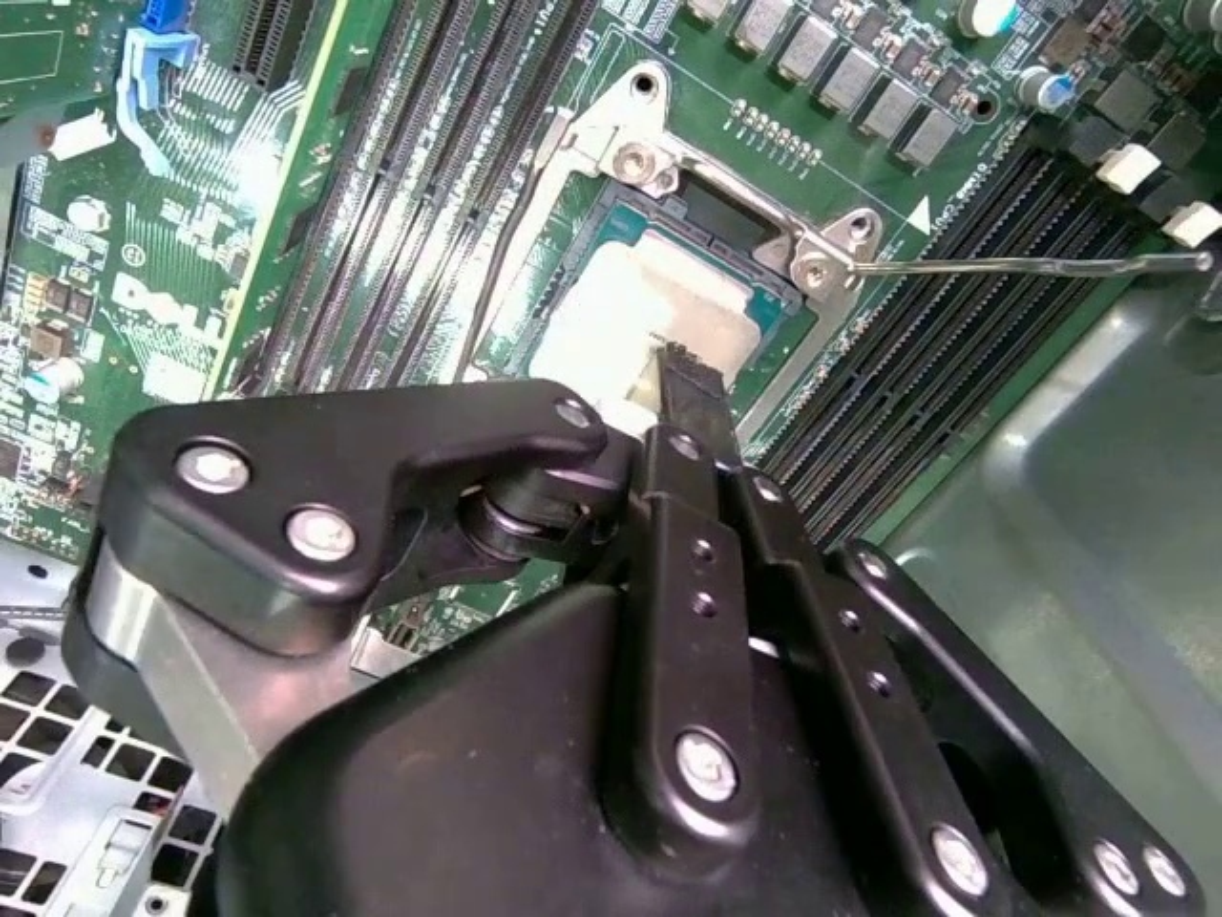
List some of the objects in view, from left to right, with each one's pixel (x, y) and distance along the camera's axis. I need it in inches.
1. silver capacitor: [54, 381]; 7.2 in
2. perforated metal panel: [96, 818]; 9.0 in
3. blue plastic clip: [138, 85]; 5.5 in
4. green motherboard: [237, 197]; 6.4 in
5. black RAM slot: [938, 350]; 7.0 in
6. silver capacitor: [1039, 88]; 5.6 in
7. white plastic connector: [1127, 167]; 5.5 in
8. white plastic connector: [1192, 224]; 5.8 in

